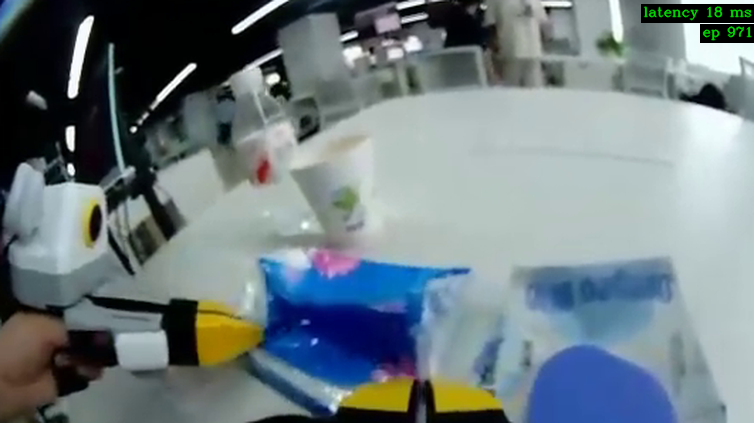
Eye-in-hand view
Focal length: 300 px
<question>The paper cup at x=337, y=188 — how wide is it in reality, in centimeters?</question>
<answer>Approximately 5.7 centimetres.</answer>
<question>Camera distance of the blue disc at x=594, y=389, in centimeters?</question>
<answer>Approximately 10.5 centimetres.</answer>
